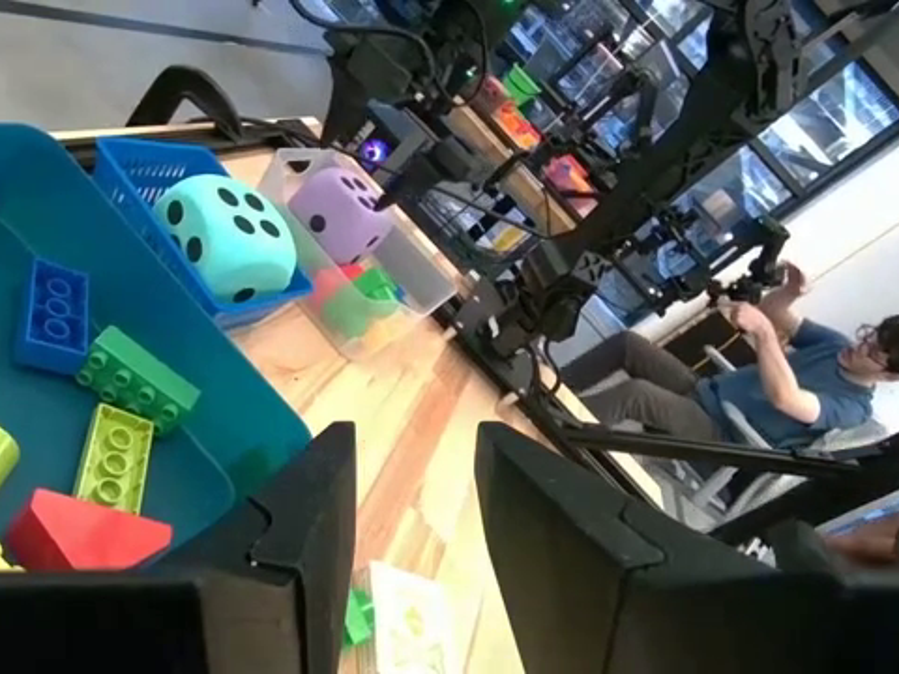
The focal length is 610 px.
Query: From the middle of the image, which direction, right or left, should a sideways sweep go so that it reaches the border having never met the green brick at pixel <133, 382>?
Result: right
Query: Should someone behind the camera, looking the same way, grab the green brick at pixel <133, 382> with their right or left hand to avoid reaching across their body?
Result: left
